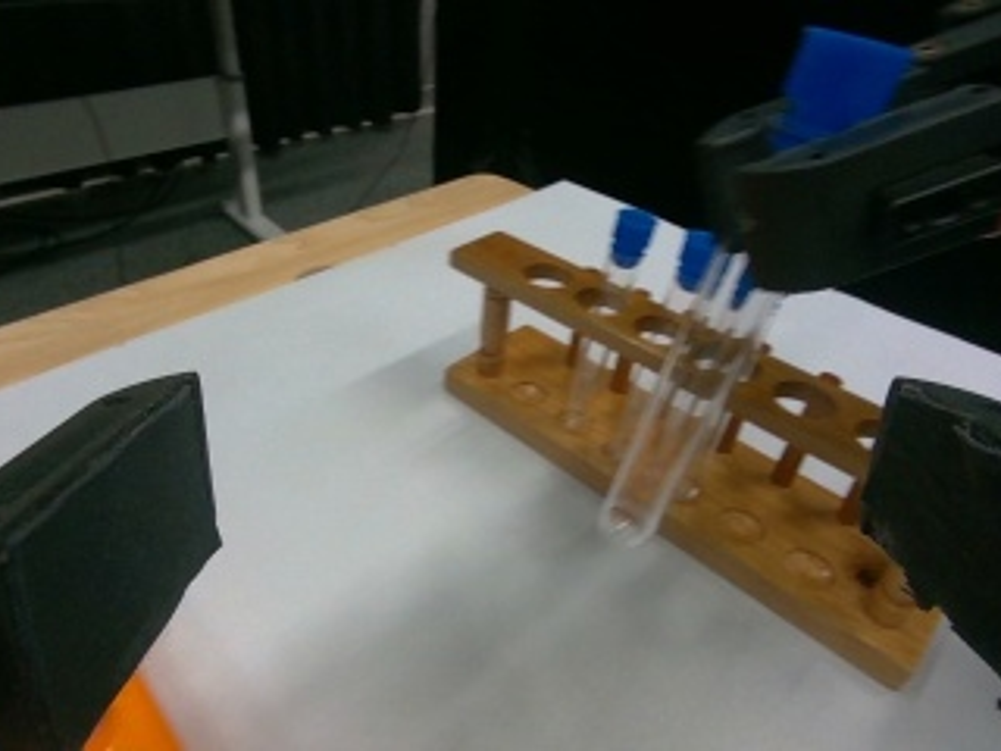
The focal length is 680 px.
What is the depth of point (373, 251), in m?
0.54
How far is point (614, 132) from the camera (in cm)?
119.2
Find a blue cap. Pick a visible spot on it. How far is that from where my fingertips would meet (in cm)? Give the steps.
Where the fingertips would meet: at (530, 421), depth ≈ 11.4 cm
Blue cap: at (846, 70), depth ≈ 10.7 cm
Ahead = object depth - fingertip depth = 10.7 - 11.4 = -0.7 cm
Right of the fingertips ≈ 5.0 cm
Down from the fingertips ≈ -5.6 cm
Straight-line distance = √(ahead² + right² + down²) = √((-0.7)² + 5.0² + (-5.6)²) = 7.5 cm
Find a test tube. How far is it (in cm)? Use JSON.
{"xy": [636, 223], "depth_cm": 26.4}
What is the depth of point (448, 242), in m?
0.51
